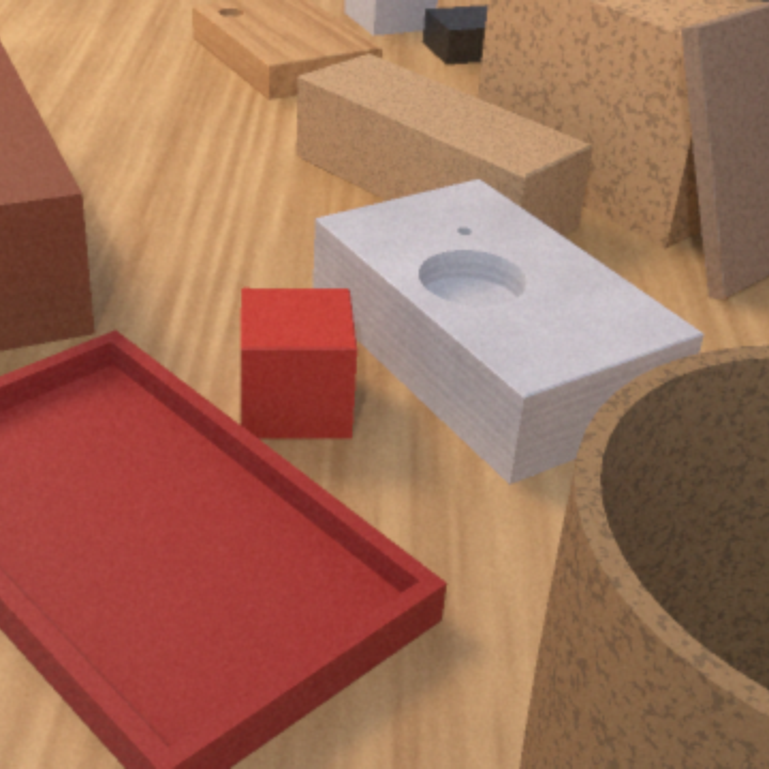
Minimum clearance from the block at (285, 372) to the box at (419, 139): 9.1 cm
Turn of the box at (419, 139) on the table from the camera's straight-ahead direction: 49 degrees
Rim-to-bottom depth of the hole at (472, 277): 1.0 cm
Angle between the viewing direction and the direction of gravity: 54 degrees
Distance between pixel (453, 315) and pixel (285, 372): 5.1 cm
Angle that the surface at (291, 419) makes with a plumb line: 0 degrees
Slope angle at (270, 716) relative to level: 89 degrees
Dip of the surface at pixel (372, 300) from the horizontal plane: 90 degrees
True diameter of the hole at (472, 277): 3.2 cm
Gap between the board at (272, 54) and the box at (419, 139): 4.4 cm
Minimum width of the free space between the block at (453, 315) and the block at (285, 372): 1.3 cm
